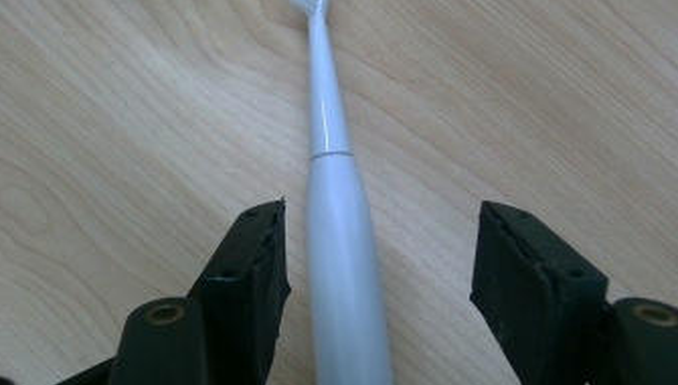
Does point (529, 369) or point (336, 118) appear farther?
point (336, 118)

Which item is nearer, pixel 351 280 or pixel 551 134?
pixel 351 280

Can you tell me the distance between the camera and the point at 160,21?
0.591 feet

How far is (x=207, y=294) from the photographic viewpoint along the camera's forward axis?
2.75 inches

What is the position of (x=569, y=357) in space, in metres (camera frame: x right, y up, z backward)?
(0.037, -0.027, -0.070)

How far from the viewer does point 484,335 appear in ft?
0.519

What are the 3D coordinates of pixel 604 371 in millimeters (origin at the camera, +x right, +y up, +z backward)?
(41, -28, -66)

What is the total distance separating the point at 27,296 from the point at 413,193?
146mm

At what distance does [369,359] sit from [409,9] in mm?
138

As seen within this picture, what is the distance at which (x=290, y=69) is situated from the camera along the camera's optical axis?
0.177 m

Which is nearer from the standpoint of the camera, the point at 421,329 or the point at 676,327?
the point at 676,327

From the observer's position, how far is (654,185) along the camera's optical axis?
170 mm

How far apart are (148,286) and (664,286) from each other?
19.3 centimetres

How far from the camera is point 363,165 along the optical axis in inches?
6.68

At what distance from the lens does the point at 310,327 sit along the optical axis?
0.520 ft

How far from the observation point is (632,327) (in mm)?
63

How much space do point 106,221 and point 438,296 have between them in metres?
0.126
